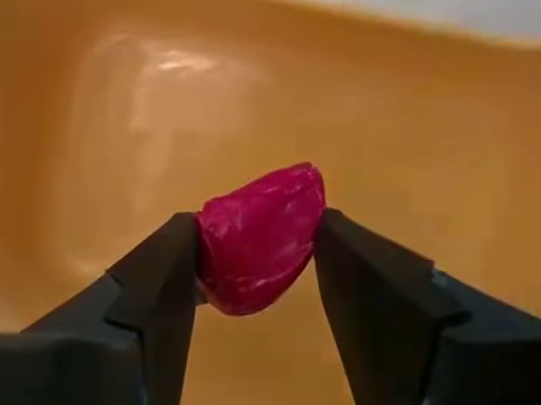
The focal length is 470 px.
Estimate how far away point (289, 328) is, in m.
0.197
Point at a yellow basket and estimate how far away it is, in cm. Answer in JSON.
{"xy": [32, 151], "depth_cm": 18.6}
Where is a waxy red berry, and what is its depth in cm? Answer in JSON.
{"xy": [257, 237], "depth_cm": 9.8}
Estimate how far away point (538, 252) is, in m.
0.183
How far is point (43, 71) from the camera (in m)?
0.179
